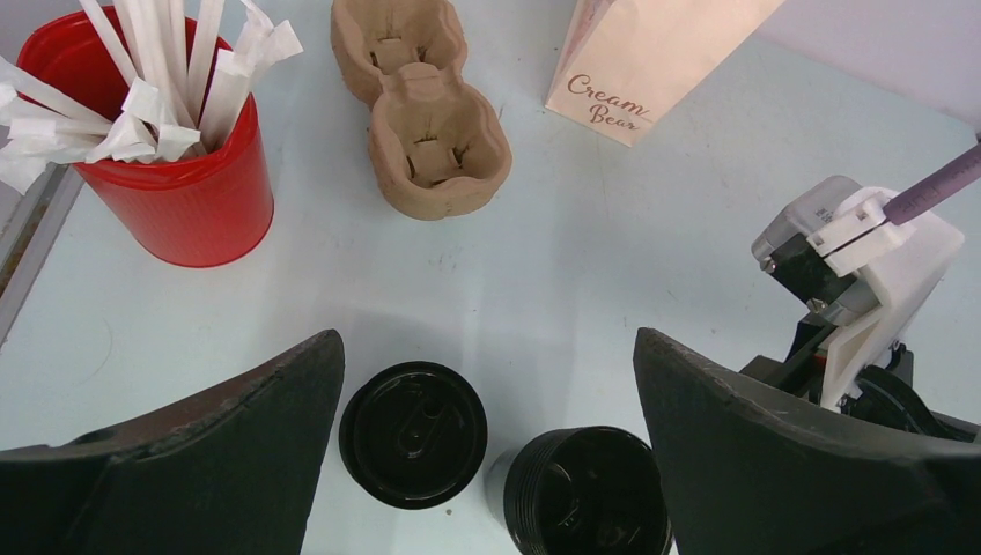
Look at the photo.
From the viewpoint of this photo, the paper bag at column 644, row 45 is 44.4 centimeters away.
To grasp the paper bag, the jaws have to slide right.
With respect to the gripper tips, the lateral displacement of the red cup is 17.7 centimeters left.
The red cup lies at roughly 29.3 centimeters from the camera.
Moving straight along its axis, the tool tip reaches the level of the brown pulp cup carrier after 29.3 centimeters.
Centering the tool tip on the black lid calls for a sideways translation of 5.1 centimeters left.
